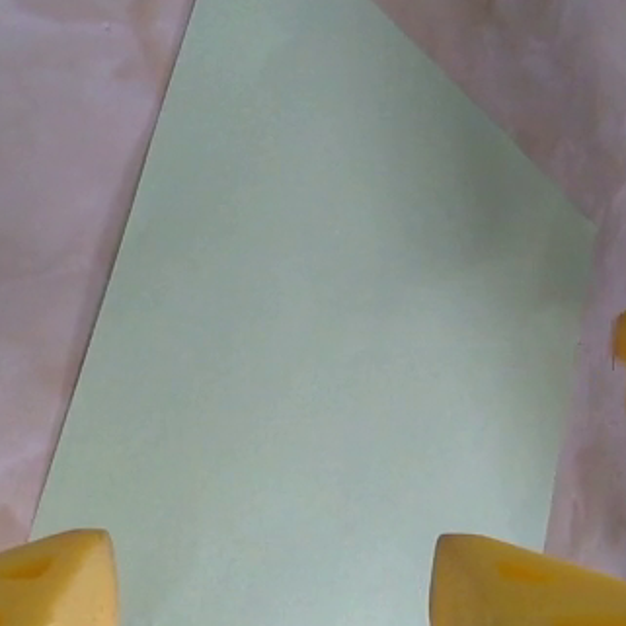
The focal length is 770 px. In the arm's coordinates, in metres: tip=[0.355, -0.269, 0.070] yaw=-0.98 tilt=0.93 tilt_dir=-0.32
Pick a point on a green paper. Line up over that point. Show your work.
Green paper: pixel (326, 383)
Going straight down, the gripper lands at: (41, 501)
Error right in the image ≈ 0.074 m
Error up in the image ≈ 0.018 m
Image right, in the arm's axes = (cos(yaw), sin(yaw)) = (cos(-0.98), sin(-0.98)) = (0.557, -0.830)
Image up, in the arm's axes = (-sin(yaw), cos(yaw)) = (0.830, 0.557)
Move = error right × image right + error up × image up = 0.074 × (0.557, -0.830) + 0.018 × (0.830, 0.557) = (0.056, -0.051) m
New position = tip + move = (0.355, -0.269) + (0.056, -0.051) = (0.411, -0.320) m
Distance to move = √(0.056² + (-0.051)²) = 0.076 m
Lined up before moving (within 0.02 m)? 0.076 ≥ 0.02, so no
